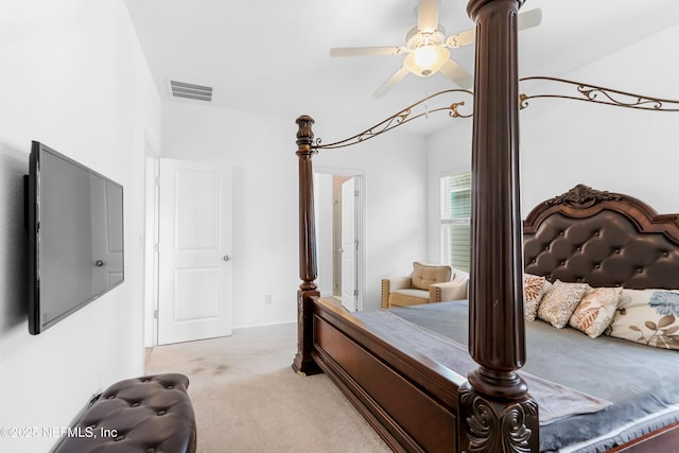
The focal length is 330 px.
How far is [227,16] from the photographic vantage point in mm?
2252

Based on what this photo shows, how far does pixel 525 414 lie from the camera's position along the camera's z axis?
0.96m

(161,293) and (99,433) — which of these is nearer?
(99,433)

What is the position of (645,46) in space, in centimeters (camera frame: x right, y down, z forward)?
(233, -137, 251)

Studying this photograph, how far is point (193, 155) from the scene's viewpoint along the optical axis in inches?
150

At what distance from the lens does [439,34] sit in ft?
6.64

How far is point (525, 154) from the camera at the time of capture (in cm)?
346

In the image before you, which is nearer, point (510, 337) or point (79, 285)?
point (510, 337)

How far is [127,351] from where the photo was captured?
7.41 ft

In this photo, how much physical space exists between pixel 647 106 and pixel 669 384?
211cm

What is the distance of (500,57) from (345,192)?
433 centimetres

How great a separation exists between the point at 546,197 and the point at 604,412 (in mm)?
2509

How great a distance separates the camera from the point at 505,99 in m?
0.94

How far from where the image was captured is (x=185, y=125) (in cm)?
378

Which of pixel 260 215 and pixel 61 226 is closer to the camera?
pixel 61 226

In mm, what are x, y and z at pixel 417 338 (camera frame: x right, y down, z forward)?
(462, 666, 1946)

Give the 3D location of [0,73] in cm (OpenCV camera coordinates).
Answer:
(-91, -41, 88)

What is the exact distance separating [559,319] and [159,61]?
12.2 ft

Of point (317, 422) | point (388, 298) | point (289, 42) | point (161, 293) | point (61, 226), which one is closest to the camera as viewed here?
point (61, 226)

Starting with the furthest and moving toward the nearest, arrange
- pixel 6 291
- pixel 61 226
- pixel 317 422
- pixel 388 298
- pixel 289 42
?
pixel 388 298
pixel 289 42
pixel 317 422
pixel 61 226
pixel 6 291

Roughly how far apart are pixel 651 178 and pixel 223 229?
3934mm

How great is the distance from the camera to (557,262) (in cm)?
282

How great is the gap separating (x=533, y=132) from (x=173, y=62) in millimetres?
3505
